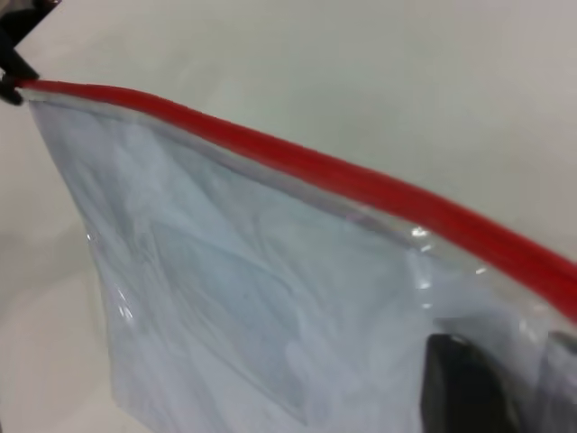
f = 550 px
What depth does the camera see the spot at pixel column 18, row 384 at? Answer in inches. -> About 17.8 in.
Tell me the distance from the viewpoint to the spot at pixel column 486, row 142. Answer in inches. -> About 13.1 in.
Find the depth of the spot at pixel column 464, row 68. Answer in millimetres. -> About 366 mm.
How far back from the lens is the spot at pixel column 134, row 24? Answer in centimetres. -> About 62.3 cm.
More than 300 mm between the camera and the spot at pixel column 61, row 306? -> Yes.
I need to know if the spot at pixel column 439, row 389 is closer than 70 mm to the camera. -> No.
